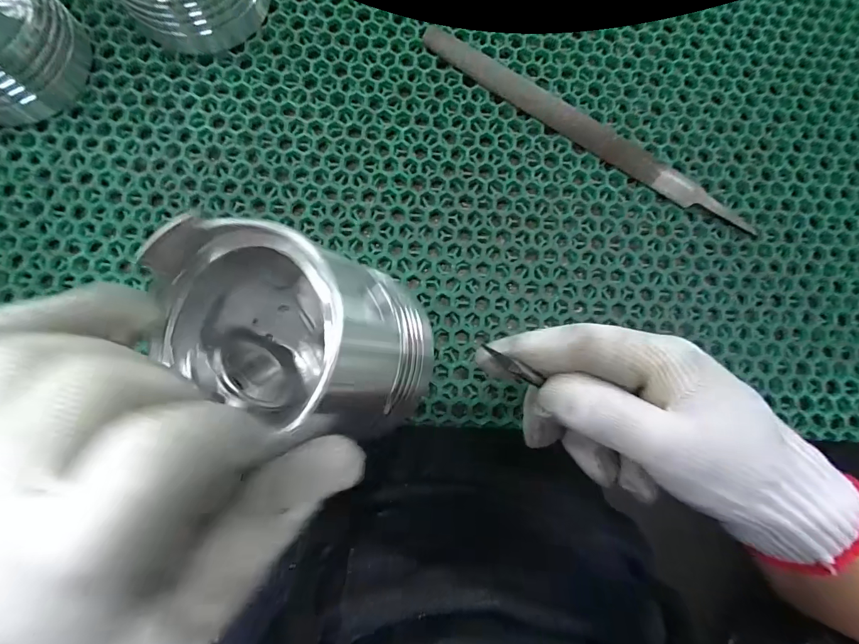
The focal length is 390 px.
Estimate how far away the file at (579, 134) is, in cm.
24.4
